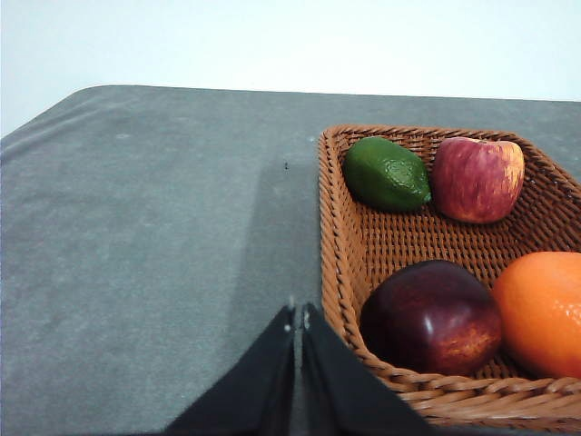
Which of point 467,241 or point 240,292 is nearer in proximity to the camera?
point 240,292

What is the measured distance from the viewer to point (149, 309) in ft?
0.925

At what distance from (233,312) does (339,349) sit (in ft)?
0.646

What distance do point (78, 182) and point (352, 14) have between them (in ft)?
1.517

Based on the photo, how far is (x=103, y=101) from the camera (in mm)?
660

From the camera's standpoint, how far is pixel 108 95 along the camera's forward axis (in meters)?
0.684

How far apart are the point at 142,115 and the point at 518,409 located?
0.592 metres

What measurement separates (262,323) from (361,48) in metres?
0.531

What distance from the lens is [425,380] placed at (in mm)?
163

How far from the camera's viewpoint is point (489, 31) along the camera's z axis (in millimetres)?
645

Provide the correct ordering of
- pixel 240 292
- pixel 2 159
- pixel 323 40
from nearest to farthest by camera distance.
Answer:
pixel 240 292 < pixel 2 159 < pixel 323 40

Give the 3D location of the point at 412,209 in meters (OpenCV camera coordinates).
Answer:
(0.095, -0.007, 0.353)

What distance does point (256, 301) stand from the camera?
29.2 centimetres

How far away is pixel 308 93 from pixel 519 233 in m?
0.476

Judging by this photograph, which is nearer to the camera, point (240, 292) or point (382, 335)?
point (382, 335)

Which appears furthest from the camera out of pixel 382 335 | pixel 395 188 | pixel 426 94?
pixel 426 94

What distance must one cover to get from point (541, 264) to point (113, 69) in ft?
2.300

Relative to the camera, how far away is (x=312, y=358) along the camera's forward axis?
0.308ft

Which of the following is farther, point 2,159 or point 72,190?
point 2,159

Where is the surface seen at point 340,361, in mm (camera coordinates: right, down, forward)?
(8, 32, 91)

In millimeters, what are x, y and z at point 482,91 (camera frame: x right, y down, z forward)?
(303, -212, 697)

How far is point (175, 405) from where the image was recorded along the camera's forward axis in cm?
22.4

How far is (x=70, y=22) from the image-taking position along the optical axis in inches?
25.77
